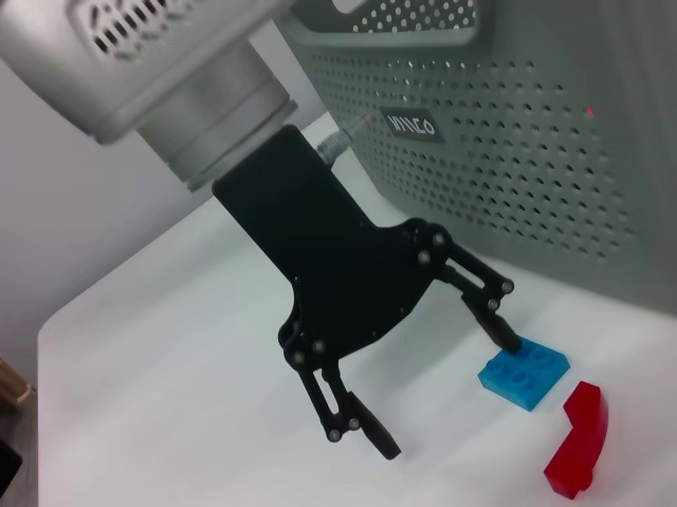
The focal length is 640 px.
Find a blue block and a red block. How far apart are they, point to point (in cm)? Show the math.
Blue block: pixel (524, 369), depth ≈ 31.2 cm
Red block: pixel (577, 438), depth ≈ 26.8 cm
Difference in the image plane ≈ 2.3 cm
Depth difference = 31.2 - 26.8 = 4.4 cm
Distance = √(difference in the image plane² + depth difference²) = √(2.3² + 4.4²) = 5.0 cm
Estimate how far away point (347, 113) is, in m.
0.43
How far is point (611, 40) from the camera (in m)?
0.21
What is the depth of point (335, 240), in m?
0.26
